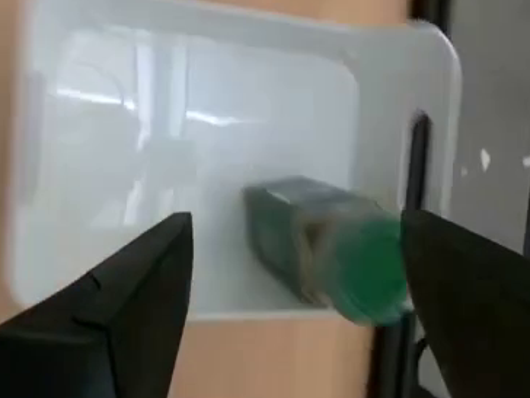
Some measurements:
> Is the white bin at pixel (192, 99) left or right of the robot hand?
From what I can see, left.
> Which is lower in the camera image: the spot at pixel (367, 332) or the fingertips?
In the camera image, the spot at pixel (367, 332) appears lower than the fingertips.
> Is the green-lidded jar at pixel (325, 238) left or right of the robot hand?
From what I can see, right.
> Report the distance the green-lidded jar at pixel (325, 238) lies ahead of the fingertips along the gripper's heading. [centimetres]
Approx. 7.3 centimetres.
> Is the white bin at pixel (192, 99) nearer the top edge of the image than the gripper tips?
Yes.
